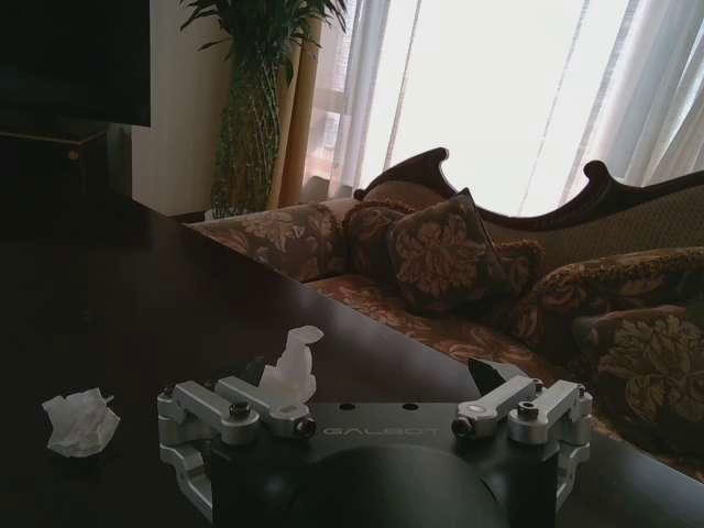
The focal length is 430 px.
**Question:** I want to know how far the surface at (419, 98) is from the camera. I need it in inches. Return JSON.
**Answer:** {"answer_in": 89.1}

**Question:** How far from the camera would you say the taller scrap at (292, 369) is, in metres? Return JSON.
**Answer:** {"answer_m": 0.324}

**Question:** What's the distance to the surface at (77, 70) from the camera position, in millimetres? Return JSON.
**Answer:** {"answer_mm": 1994}

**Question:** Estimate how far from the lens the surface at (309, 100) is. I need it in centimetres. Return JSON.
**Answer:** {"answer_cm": 258.8}

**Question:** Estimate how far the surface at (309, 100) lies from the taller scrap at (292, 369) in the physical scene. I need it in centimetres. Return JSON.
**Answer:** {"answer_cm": 251.7}

